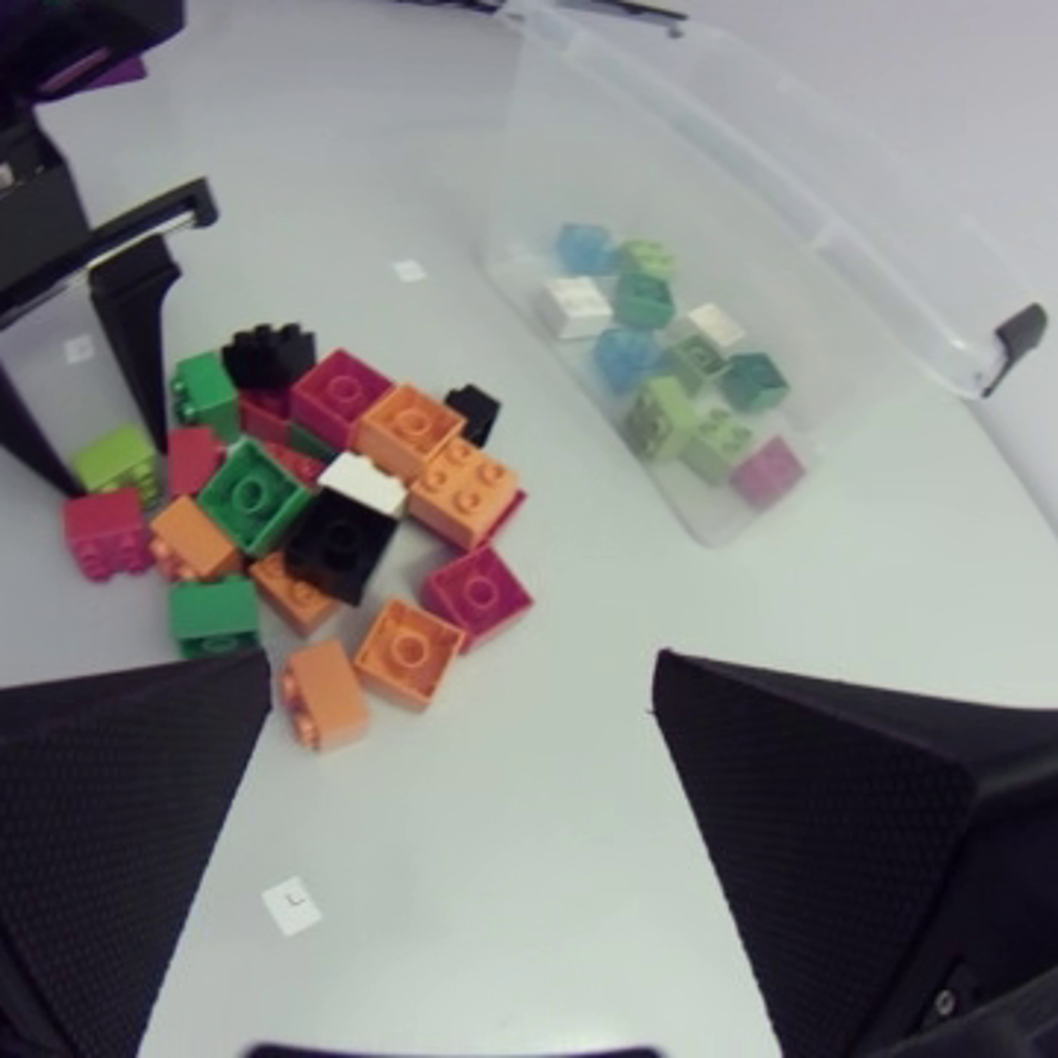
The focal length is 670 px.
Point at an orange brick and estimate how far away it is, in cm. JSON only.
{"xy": [409, 648], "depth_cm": 24.5}
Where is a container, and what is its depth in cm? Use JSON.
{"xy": [689, 166], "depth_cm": 23.2}
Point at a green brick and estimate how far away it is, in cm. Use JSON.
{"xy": [251, 498], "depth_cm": 24.4}
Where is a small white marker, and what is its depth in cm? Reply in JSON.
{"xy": [292, 906], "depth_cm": 19.6}
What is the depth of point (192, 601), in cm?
21.8
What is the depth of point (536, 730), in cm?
25.5
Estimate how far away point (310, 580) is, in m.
0.236
